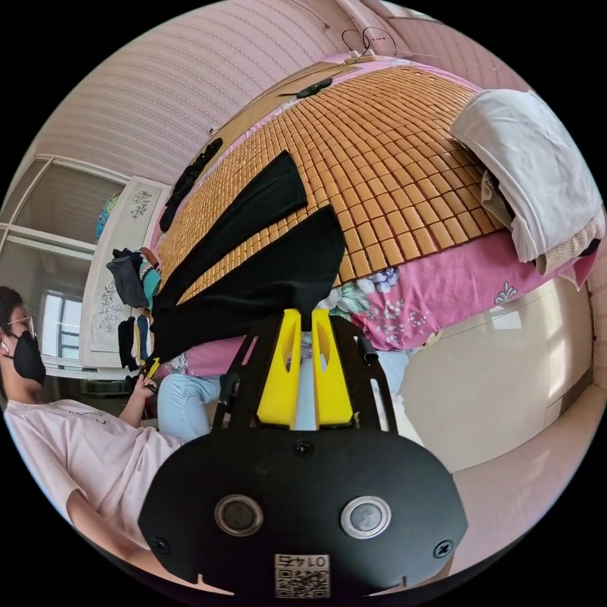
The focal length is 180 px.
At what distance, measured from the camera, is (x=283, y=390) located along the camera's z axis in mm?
67

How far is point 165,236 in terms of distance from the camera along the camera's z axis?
2.854 ft

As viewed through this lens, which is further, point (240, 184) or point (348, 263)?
point (240, 184)

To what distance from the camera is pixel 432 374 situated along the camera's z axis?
0.49m

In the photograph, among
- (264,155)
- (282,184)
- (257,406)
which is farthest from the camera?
(264,155)

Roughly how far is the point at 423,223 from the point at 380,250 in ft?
0.23

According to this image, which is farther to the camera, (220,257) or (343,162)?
(220,257)

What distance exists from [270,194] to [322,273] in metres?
0.24

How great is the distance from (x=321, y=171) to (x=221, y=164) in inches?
24.68

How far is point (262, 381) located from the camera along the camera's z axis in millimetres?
70

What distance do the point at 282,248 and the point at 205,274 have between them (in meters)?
0.29

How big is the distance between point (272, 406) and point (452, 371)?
664 mm

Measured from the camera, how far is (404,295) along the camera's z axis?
7.40 inches

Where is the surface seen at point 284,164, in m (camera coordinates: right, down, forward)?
(-0.048, -0.338, 0.328)

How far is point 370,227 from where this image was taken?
21.2 cm

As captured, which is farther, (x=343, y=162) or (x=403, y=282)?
(x=343, y=162)

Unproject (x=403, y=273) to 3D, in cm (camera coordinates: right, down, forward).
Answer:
(11.7, -4.3, 18.9)

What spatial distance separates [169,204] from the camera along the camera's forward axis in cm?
81.1

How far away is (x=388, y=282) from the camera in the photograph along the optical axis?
0.20m

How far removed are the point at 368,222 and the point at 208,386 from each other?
72.7 centimetres

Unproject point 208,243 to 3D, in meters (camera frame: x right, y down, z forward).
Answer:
(-0.282, -0.195, 0.453)

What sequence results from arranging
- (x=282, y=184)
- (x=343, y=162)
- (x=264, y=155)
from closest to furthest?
(x=343, y=162) → (x=282, y=184) → (x=264, y=155)

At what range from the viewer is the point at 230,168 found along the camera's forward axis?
497mm
